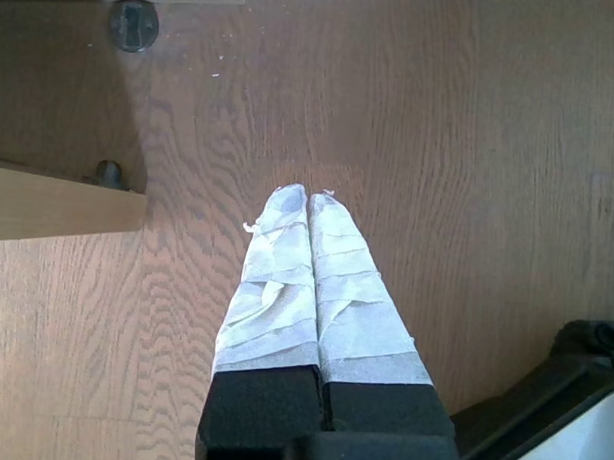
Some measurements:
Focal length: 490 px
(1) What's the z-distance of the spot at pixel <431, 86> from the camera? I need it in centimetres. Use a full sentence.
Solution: Measured from the camera, the spot at pixel <431, 86> is 60.9 cm away.
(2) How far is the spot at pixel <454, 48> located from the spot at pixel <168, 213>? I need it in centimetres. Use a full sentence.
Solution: Taking depth into account, the spot at pixel <454, 48> and the spot at pixel <168, 213> are 40.0 cm apart.
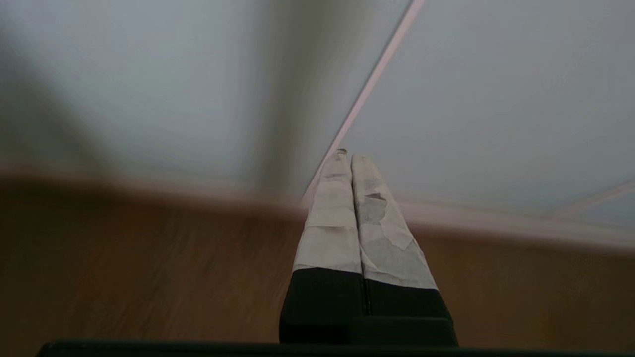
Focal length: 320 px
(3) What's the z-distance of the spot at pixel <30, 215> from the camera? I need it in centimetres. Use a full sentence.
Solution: Measured from the camera, the spot at pixel <30, 215> is 69.9 cm away.
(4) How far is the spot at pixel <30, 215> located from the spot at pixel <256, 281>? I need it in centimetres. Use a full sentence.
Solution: Taking depth into account, the spot at pixel <30, 215> and the spot at pixel <256, 281> are 52.1 cm apart.
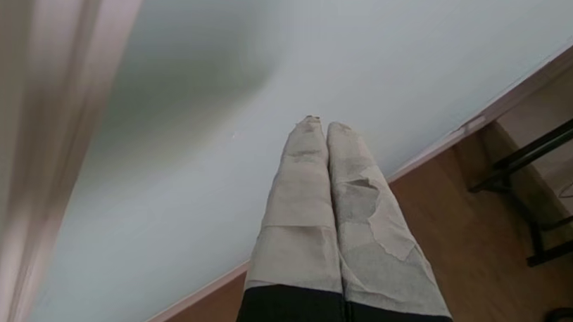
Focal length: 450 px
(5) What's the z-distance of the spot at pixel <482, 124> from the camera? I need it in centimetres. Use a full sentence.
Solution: Measured from the camera, the spot at pixel <482, 124> is 158.9 cm away.
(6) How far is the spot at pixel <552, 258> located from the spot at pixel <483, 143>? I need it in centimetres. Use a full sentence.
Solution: Taking depth into account, the spot at pixel <552, 258> and the spot at pixel <483, 143> are 44.6 cm apart.
